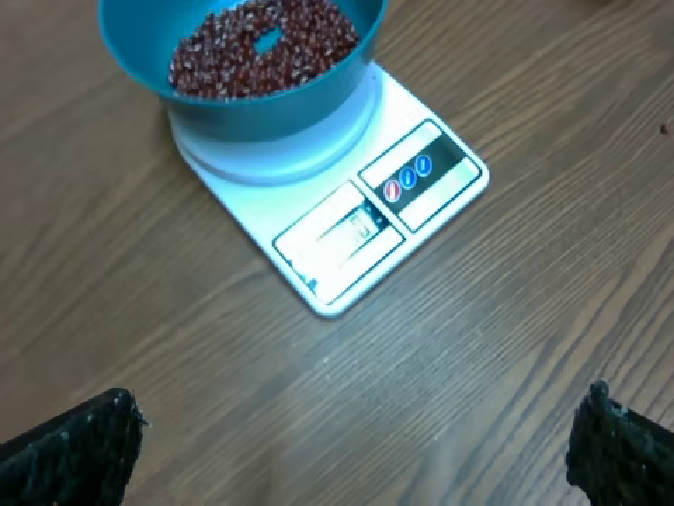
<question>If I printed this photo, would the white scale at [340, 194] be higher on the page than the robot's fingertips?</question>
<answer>Yes.</answer>
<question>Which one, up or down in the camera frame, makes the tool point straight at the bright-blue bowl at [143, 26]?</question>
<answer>To aim directly at the bright-blue bowl at [143, 26], the end effector must shift, in its own camera frame, up.</answer>
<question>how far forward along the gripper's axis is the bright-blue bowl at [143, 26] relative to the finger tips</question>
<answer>The fingertips would draw level with the bright-blue bowl at [143, 26] after a forward move of 253 millimeters.</answer>
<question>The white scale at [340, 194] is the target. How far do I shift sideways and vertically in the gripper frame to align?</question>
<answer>To center the white scale at [340, 194] on the tool axis, the gripper moves 15 millimeters left and 25 millimeters down.</answer>
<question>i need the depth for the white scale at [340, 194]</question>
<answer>Seen from the camera, the white scale at [340, 194] lies at a depth of 302 millimeters.</answer>
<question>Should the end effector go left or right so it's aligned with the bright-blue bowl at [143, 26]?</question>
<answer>To grasp the bright-blue bowl at [143, 26], the jaws have to slide left.</answer>
